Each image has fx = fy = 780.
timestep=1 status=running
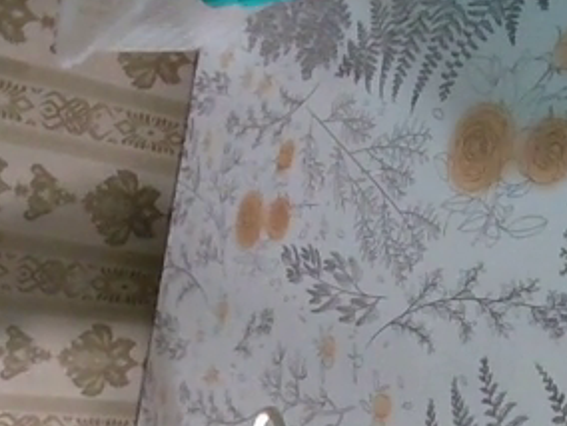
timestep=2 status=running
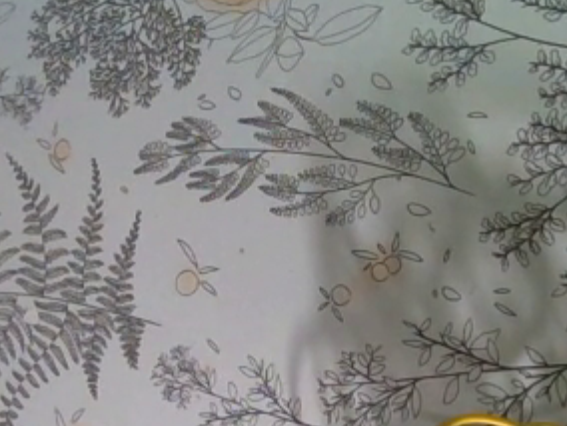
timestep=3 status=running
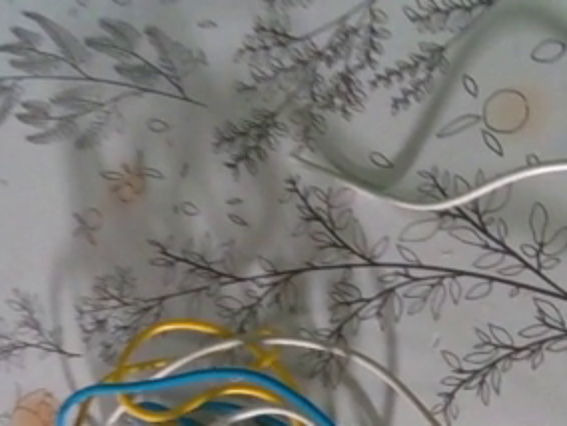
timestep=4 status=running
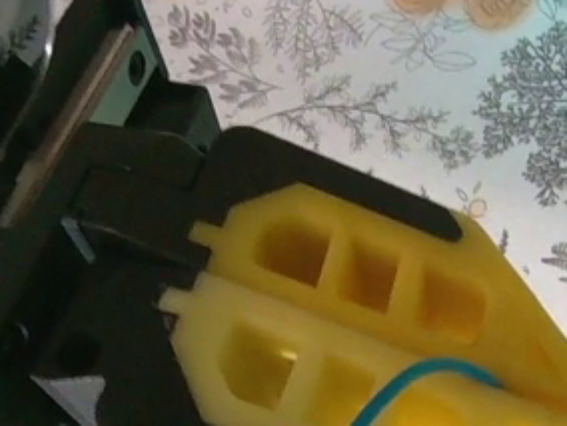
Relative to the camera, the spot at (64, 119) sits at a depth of 12.7 centimeters.
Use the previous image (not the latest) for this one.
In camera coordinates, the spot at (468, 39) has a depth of 16.5 centimeters.
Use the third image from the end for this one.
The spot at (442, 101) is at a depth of 20.3 centimeters.
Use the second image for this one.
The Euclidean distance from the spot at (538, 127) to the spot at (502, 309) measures 4.4 centimeters.
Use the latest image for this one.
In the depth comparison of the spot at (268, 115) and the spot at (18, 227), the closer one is the spot at (18, 227).
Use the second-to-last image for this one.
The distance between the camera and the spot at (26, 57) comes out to 22.5 centimeters.
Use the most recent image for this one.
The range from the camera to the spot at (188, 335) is 10.1 centimeters.
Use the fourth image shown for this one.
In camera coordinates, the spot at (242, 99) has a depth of 41.0 centimeters.
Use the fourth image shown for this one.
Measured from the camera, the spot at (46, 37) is 10.3 centimeters away.
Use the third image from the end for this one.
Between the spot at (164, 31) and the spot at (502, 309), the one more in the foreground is the spot at (502, 309).
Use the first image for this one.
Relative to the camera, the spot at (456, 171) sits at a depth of 35.6 centimeters.
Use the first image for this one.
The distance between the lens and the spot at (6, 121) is 66.4 centimeters.
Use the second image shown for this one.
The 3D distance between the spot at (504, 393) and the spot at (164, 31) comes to 15.5 centimeters.
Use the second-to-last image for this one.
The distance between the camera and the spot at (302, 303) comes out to 17.6 centimeters.
